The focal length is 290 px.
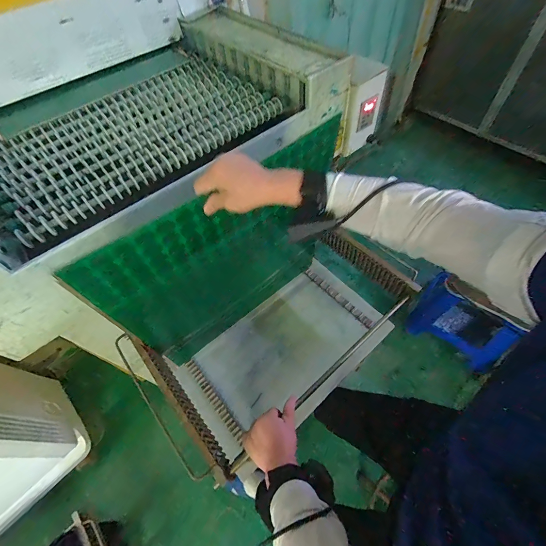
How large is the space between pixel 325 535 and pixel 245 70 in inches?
41.13

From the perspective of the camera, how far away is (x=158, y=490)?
4.623ft

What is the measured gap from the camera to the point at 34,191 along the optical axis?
63.2cm

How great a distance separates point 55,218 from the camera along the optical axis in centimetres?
57.5

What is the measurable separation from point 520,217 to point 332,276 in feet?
2.488

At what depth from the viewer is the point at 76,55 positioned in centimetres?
85.1

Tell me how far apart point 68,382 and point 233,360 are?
1.026m

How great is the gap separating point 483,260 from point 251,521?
1.239m

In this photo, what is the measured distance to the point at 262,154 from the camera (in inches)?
28.17

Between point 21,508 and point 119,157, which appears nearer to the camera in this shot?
point 119,157

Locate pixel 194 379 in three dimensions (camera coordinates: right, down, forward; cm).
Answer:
(-23.4, 31.9, 87.3)

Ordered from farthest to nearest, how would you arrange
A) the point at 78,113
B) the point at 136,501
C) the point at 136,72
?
the point at 136,501, the point at 136,72, the point at 78,113

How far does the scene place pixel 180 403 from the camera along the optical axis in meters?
0.617

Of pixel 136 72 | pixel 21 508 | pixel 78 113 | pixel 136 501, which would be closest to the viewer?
pixel 78 113

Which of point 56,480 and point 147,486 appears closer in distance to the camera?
point 56,480

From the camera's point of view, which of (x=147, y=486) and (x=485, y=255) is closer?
(x=485, y=255)

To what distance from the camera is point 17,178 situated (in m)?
0.667

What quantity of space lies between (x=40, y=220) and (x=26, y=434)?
81.8cm

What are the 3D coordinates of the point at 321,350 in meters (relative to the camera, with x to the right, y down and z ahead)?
(0.152, 0.242, 0.911)

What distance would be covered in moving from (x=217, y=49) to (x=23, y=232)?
775 millimetres

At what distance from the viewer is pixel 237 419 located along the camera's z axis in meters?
0.809

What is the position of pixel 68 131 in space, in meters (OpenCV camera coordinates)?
(-0.529, -0.365, 0.756)

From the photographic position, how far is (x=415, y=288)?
0.712 metres
